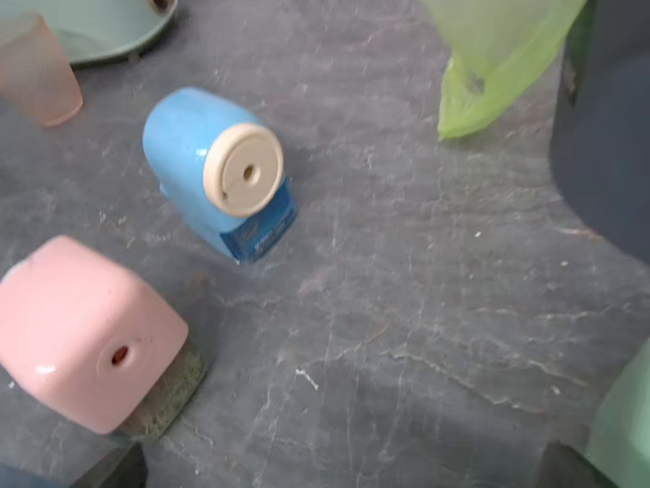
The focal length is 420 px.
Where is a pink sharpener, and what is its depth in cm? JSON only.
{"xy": [75, 328], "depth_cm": 15.8}
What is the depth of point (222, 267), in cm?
26.6
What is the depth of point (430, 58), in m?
0.366
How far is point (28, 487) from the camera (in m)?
0.154
